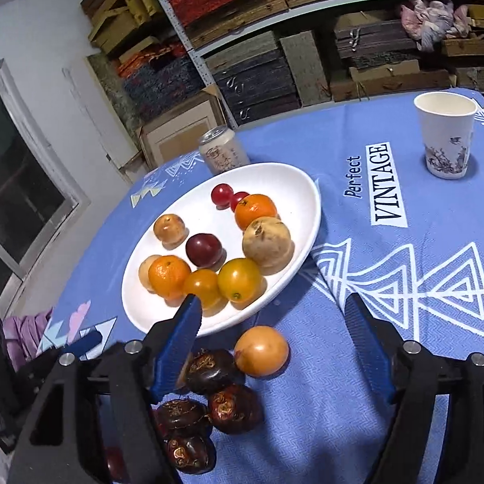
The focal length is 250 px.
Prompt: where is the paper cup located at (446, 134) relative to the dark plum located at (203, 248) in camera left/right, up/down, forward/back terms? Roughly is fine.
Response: 24 cm right, 11 cm up, 5 cm back

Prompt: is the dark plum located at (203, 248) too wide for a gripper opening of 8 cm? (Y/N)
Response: N

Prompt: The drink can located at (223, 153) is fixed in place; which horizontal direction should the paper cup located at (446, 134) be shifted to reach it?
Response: Left

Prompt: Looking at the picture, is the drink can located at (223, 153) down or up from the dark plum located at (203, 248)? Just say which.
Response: Up

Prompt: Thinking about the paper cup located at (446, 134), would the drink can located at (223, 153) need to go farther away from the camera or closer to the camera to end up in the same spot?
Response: Closer

